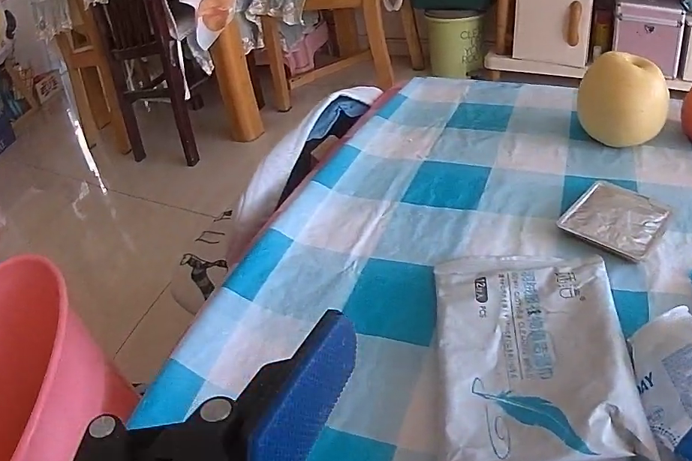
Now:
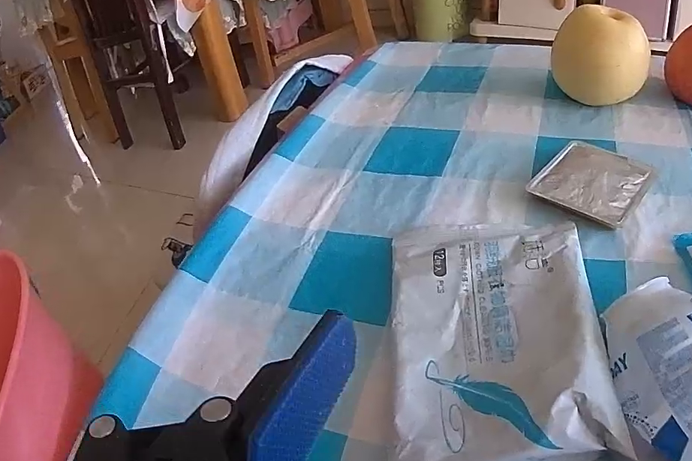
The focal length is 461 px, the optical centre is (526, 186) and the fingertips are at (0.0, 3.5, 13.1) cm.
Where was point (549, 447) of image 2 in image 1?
[587, 452]
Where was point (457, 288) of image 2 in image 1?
[498, 313]
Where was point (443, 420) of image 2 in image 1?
[489, 431]
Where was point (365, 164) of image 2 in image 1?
[403, 195]
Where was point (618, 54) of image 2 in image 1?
[640, 100]
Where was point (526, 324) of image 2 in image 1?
[562, 346]
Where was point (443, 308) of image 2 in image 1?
[486, 331]
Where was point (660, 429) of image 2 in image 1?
[682, 438]
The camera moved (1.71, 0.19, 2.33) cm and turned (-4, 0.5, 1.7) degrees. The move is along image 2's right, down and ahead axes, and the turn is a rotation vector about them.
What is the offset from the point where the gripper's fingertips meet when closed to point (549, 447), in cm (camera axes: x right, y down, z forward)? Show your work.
In image 1: (587, 452)
Lens distortion: too large to triangulate
Depth by eye ≈ 14.3 cm
Right of the camera ≈ 0.8 cm
Down from the camera ≈ 9.1 cm
From the fingertips = (right, down, depth) − fingertips = (0.8, 9.1, 14.3) − (0.0, 3.5, 13.1) = (0.8, 5.6, 1.2) cm
Would the fingertips close on that exact spot? no
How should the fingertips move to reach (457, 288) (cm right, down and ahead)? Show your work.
In image 1: (498, 313)
Lens distortion: small
Without the rotation = (498, 313) rotated by (4, -0.5, -1.7) degrees = (498, 280)
Shift in x = 498 − 457 = 41 px
Pixels from centre = 498 − 526 = -28 px
Depth = (focal length × move right − pixels from centre × move ahead) / shift = (461 × 1.71 − (-28) × 2.33) / 41 = (788.31 − (-65.24)) / 41 = 853.55 / 41 = 20.8 cm
Right of the camera = (x − centre x) × depth / focal length = (457 − 526) × 20.8 / 461 = -3.1 cm
Down from the camera = (y − centre y) × depth / focal length = (288 − 186) × 20.8 / 461 = 4.6 cm
From the fingertips = (right, down, depth) − fingertips = (-3.1, 4.6, 20.8) − (0.0, 3.5, 13.1) = (-3.1, 1.1, 7.7) cm
Would the fingertips close on that exact spot? no
